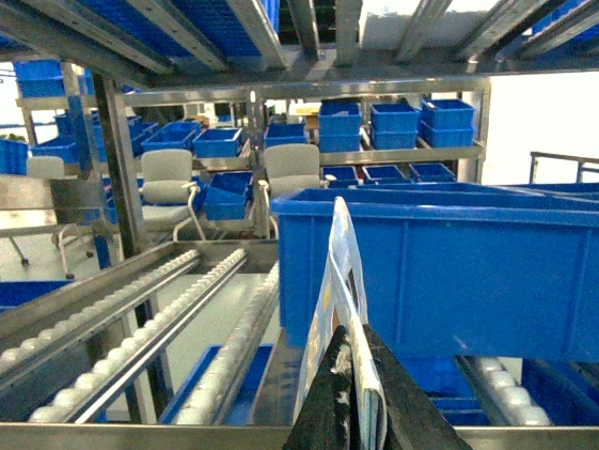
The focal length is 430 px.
What distance is point (580,329) from the camera at in cm?
=> 47.5 cm.
which of point (240,255) and point (331,355) does the camera see from farther away
=> Point (240,255).
What distance separates point (541,413) from the camera in cm?
=> 39.2 cm.
In this picture, how far from the camera is point (283,55) in cm?
=> 105.0 cm.
Compare the depth of point (540,348) and point (381,403). Which is farther?
=> Point (540,348).
